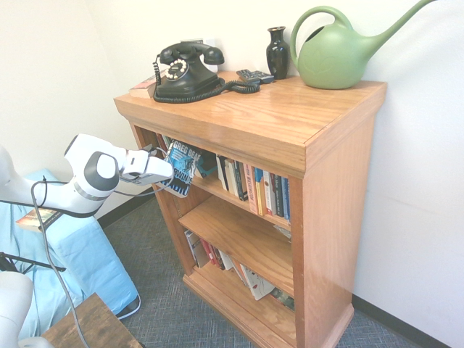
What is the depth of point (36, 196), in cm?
60.8
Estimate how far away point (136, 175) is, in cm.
77.7
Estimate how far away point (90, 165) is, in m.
0.657
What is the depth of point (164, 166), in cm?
79.1
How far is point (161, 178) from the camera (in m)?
0.822
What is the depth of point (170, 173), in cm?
79.7
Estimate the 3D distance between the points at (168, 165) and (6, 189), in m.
0.362
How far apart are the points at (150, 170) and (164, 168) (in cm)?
3.8
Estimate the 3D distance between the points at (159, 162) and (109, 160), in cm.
14.0
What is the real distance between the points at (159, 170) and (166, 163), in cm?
2.8
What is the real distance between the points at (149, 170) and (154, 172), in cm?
1.3
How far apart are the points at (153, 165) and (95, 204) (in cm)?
17.2
